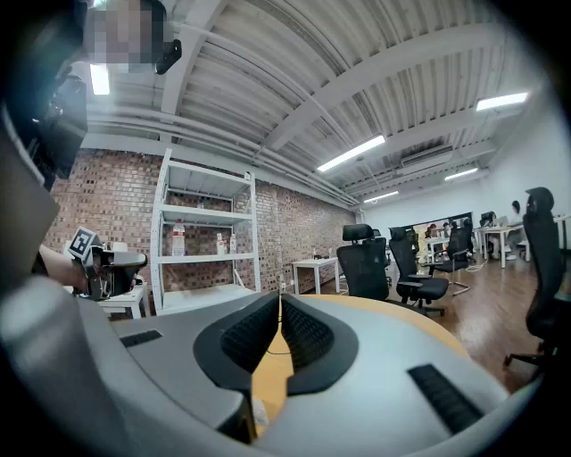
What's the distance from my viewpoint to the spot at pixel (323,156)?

About 259 cm.

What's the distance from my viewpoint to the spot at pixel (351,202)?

About 421 cm.

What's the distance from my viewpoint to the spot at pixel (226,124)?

About 163 cm.

